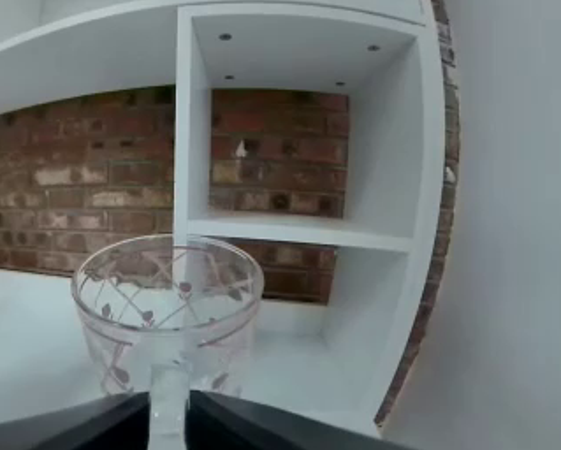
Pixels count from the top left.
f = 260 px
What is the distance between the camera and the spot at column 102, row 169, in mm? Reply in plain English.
The z-distance from the camera to the spot at column 102, row 169 is 527 millimetres.
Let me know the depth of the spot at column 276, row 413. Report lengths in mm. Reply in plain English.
The range from the camera to the spot at column 276, row 413 is 81 millimetres.
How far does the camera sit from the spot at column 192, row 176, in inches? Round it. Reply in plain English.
The camera is separated from the spot at column 192, row 176 by 12 inches.
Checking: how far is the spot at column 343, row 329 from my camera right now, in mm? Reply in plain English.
From the viewpoint of this photo, the spot at column 343, row 329 is 462 millimetres away.
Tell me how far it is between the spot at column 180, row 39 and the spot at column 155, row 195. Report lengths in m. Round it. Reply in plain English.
The distance from the spot at column 180, row 39 to the spot at column 155, row 195 is 0.38 metres.
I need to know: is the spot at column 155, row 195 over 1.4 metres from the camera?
no
